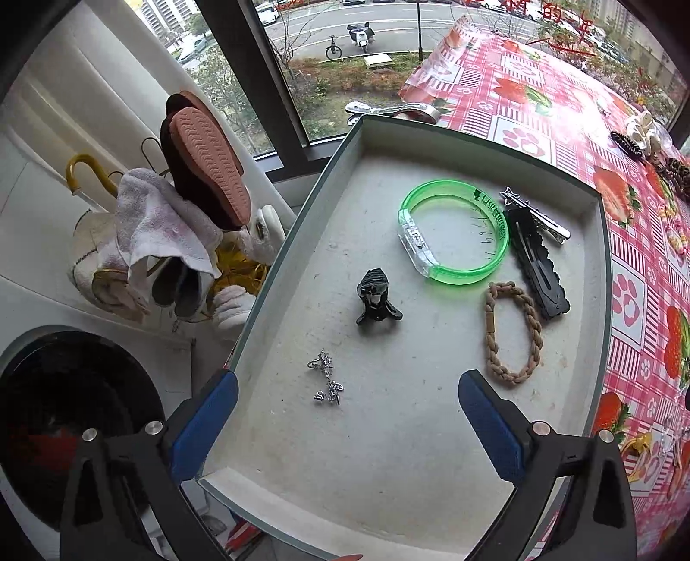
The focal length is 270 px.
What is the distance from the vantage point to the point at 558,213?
0.521ft

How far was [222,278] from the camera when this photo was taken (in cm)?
68.6

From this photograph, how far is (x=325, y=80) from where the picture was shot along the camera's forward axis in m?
1.713

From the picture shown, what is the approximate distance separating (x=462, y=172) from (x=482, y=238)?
6.1cm

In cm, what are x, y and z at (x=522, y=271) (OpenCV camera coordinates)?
(11.9, -1.6, 15.3)

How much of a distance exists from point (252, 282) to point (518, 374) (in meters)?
0.659

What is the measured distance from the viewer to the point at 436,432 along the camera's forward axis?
0.135 meters

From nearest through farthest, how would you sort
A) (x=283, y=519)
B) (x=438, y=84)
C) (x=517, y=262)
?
(x=283, y=519) < (x=517, y=262) < (x=438, y=84)

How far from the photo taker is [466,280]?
15.1cm

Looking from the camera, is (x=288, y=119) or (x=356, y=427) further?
(x=288, y=119)

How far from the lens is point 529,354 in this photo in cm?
13.7

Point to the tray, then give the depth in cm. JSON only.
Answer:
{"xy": [302, 241], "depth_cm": 16.6}

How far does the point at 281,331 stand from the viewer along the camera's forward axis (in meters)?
0.170

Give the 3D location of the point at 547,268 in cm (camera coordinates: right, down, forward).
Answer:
(13.8, -1.8, 14.6)

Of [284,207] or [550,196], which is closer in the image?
[550,196]

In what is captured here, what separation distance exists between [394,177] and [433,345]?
0.130 m

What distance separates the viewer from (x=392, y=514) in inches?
4.82

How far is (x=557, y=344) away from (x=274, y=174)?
2.652 ft
